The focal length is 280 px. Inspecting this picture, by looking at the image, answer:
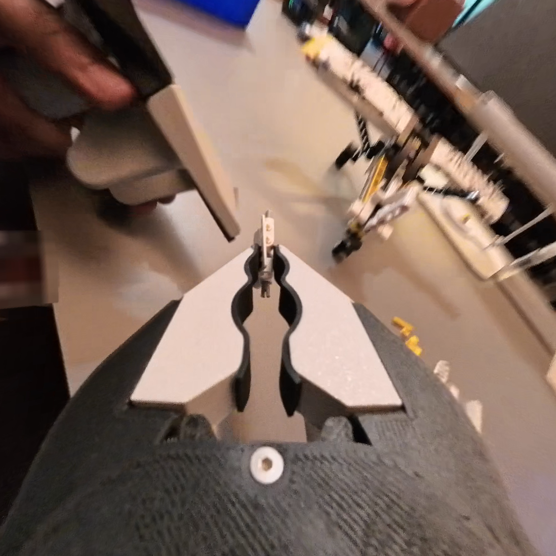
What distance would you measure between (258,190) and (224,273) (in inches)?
6.82

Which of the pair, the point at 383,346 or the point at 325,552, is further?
the point at 383,346

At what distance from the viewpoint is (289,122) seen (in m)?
0.37

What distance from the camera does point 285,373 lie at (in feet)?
0.25

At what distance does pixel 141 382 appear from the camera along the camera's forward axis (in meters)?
0.07

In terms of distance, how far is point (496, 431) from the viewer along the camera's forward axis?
271 millimetres

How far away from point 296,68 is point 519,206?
1.91m

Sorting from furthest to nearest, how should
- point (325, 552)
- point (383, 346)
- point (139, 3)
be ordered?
point (139, 3), point (383, 346), point (325, 552)

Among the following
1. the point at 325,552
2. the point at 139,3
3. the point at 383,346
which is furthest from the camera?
the point at 139,3

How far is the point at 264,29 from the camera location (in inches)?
19.76

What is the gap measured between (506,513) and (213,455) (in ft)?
0.17

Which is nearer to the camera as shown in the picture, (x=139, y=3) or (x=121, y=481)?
(x=121, y=481)

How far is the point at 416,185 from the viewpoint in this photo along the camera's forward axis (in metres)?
0.20

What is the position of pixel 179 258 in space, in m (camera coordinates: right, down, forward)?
(-0.065, -0.013, 0.180)

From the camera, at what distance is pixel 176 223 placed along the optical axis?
192 millimetres

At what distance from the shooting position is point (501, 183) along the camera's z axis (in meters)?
1.73

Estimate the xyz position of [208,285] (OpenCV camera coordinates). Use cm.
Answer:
(-2.6, 0.3, 10.1)

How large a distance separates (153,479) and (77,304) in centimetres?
12.0

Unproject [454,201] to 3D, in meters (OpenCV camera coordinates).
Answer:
(0.348, -0.154, 0.564)

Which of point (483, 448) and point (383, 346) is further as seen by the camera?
point (383, 346)

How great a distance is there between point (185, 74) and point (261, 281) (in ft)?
0.94

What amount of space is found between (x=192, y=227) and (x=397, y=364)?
6.51 inches

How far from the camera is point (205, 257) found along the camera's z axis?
191 mm
